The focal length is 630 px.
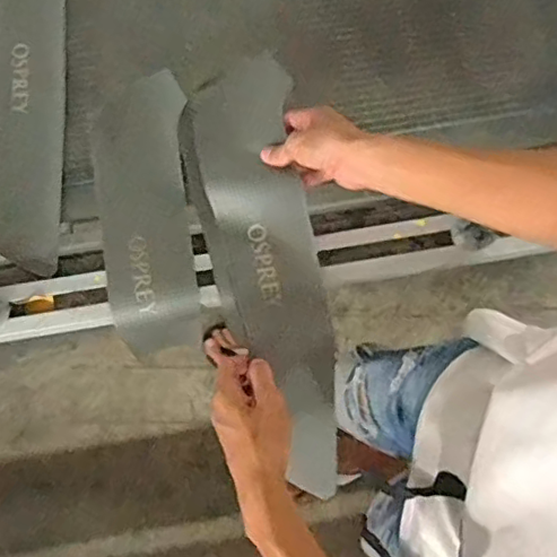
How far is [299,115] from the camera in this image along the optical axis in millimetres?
648

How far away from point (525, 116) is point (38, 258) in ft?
1.908

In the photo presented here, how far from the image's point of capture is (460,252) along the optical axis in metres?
0.685

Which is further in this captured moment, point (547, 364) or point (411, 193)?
point (411, 193)

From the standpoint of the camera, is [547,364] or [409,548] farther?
[409,548]

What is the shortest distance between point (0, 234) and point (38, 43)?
0.770 feet

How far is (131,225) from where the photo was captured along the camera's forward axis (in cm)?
65.9

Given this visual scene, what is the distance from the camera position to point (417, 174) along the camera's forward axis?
542mm

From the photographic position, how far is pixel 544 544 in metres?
0.430

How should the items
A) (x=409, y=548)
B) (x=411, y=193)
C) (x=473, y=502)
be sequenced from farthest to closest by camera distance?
(x=409, y=548) > (x=411, y=193) > (x=473, y=502)

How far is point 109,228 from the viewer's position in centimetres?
66.1

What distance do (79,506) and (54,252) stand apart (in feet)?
2.811

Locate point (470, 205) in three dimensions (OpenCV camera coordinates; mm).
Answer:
(151, -61, 526)

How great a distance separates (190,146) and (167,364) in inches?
31.36

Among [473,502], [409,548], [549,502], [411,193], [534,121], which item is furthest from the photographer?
[534,121]

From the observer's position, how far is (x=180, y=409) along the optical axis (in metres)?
1.368

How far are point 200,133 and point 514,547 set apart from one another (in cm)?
45.7

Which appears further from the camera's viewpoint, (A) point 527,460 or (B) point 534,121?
(B) point 534,121

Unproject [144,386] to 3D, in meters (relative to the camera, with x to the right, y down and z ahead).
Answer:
(-0.296, 0.232, 1.370)

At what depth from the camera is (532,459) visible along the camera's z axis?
445 mm

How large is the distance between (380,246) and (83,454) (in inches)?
36.50

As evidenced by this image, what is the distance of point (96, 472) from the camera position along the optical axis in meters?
1.337

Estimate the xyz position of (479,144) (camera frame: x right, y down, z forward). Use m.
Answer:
(0.229, -0.158, 0.755)
